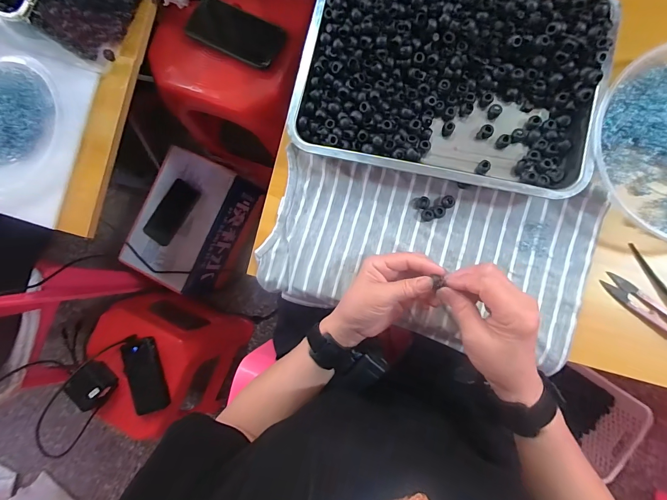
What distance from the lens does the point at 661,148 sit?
377mm

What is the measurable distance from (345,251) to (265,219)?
4.71 inches

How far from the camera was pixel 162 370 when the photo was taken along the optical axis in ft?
2.358

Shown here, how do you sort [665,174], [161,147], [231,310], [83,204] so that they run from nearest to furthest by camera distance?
[665,174] → [83,204] → [161,147] → [231,310]

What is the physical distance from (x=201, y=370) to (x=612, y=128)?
1.030m

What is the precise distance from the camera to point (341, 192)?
434 mm

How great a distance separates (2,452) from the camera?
1.055 meters

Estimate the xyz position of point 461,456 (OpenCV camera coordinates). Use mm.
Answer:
(157, 253, 407)

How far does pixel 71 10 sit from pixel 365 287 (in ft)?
2.014

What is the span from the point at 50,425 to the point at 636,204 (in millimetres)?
1478

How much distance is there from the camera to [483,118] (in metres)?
0.420

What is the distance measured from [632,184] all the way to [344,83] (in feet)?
1.183

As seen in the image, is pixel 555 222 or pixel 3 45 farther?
pixel 3 45

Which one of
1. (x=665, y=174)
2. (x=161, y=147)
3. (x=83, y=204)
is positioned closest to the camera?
(x=665, y=174)

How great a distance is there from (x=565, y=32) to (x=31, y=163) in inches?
30.21

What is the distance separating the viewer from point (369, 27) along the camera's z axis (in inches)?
15.41

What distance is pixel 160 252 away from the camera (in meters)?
0.840

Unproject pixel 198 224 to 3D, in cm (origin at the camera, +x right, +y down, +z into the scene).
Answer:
(-33.5, -6.2, 82.3)

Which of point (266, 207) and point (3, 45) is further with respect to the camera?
point (3, 45)

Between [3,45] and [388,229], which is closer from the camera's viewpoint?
[388,229]

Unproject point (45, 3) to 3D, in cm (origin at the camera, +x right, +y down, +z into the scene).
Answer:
(-43.3, -37.2, 50.0)

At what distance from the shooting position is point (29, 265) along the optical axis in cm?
70.4

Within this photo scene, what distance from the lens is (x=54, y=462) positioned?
1.053 metres
